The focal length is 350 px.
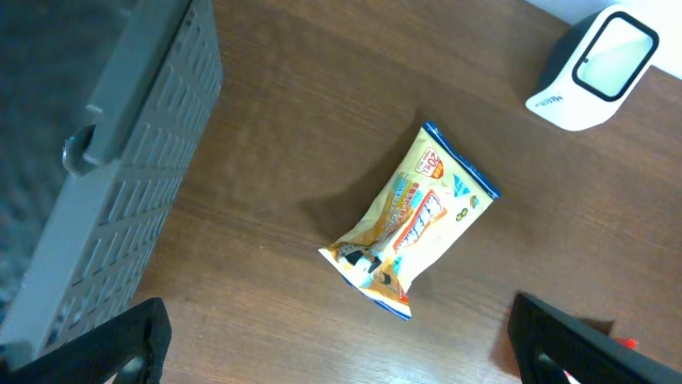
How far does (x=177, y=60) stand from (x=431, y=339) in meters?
0.426

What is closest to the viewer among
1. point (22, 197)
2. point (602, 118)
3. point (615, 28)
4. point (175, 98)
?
point (175, 98)

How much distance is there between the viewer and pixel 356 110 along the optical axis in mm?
436

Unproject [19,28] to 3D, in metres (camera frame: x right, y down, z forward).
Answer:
(-0.332, -0.170, 0.353)

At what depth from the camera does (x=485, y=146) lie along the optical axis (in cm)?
46.2

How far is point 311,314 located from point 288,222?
11.8cm

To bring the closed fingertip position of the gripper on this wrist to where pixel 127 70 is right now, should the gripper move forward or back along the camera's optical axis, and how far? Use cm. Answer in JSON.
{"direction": "forward", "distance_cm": 4.1}

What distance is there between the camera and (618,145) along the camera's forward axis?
493mm

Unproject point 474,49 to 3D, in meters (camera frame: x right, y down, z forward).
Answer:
(0.176, -0.192, 0.459)

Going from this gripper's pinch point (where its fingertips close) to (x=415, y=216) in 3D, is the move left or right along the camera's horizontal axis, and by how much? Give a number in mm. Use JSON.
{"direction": "right", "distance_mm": 86}

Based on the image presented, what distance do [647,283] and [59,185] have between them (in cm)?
77.4

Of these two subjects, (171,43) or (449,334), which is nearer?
(171,43)

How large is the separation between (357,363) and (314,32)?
0.419 m

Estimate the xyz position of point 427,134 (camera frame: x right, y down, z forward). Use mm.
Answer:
(105, -72, 427)

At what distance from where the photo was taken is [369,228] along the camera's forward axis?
1.391 feet

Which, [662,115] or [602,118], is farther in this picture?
[662,115]

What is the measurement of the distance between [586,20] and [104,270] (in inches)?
22.14

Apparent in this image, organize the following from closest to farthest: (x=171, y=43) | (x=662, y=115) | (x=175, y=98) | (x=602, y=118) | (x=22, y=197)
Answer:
(x=171, y=43)
(x=175, y=98)
(x=22, y=197)
(x=602, y=118)
(x=662, y=115)

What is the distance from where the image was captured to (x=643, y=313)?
50.2cm

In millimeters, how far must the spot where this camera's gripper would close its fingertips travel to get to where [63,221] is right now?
132

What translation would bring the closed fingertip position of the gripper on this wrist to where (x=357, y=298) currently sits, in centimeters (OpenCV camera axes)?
(2.0, 9.9, 34.3)

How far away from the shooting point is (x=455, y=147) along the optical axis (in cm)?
45.6

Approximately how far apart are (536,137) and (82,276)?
1.690ft

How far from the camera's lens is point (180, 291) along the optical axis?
407 mm

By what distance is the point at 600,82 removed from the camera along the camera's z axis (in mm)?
410

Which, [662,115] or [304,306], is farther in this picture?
[662,115]

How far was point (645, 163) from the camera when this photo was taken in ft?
1.640
